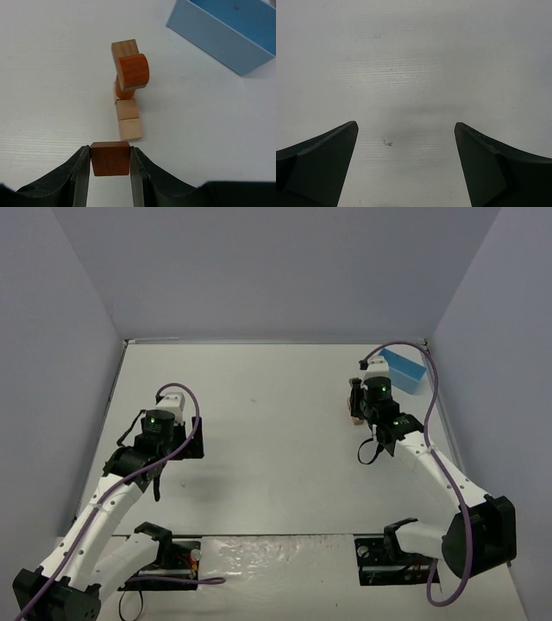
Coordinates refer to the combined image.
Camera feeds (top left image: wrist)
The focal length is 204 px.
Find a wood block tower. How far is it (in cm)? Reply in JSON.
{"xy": [126, 110], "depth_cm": 30.2}
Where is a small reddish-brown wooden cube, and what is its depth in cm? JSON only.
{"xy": [110, 159], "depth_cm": 15.6}
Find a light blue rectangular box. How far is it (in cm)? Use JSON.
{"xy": [225, 36], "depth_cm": 31.0}
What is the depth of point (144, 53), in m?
0.355
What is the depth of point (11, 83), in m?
0.333
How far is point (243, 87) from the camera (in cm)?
35.1
